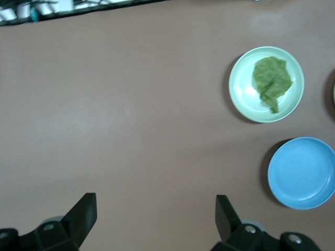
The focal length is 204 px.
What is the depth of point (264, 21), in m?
0.551
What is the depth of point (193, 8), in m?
0.545
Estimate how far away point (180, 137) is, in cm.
55.9
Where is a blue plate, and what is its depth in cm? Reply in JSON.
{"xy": [306, 172], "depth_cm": 55.9}
